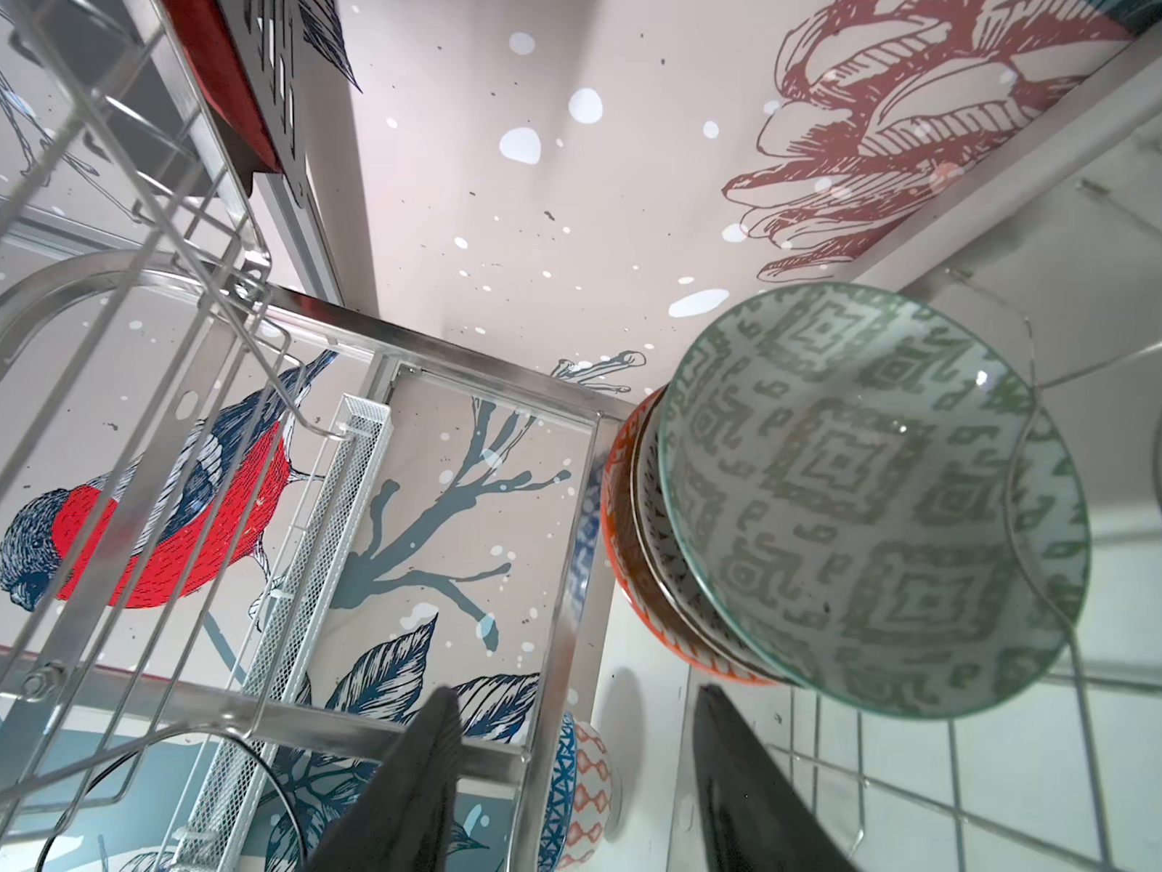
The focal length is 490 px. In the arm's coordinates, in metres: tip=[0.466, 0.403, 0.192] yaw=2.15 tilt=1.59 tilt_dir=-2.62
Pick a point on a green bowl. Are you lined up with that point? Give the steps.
Green bowl: at (863, 498)
Going straight down, the gripper lands: right of the image
Gap right in the image ≈ 0.032 m (as if seen from straight overhead; perspective puts the point's pixel left of the landing spot)
Gap up in the image ≈ 0.090 m
Image right, in the arm's axes = (cos(yaw), sin(yaw)) = (cos(2.15), sin(2.15)) = (-0.547, 0.837)
Image up, in the arm's axes = (-sin(yaw), cos(yaw)) = (-0.837, -0.547)
Move = gap right · image right + gap up · image up = 0.032 · (-0.547, 0.837) + 0.090 · (-0.837, -0.547) = (-0.093, -0.022) m
Goal = tip + move = (0.466, 0.403) + (-0.093, -0.022) = (0.373, 0.381) m
Length of the move = √((-0.093)² + (-0.022)²) = 0.096 m
Lined up (within 0.02 m)? 0.096 ≥ 0.02, so no
